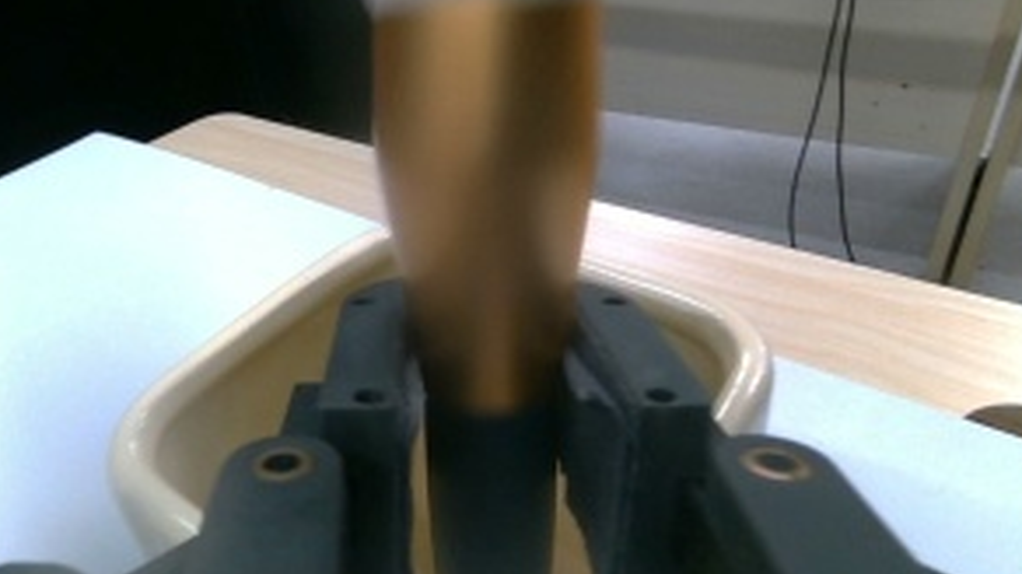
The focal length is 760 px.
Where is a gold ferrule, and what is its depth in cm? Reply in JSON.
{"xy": [484, 57], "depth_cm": 7.2}
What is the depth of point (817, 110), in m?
1.199
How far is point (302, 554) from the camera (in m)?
0.057
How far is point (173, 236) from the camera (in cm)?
39.3
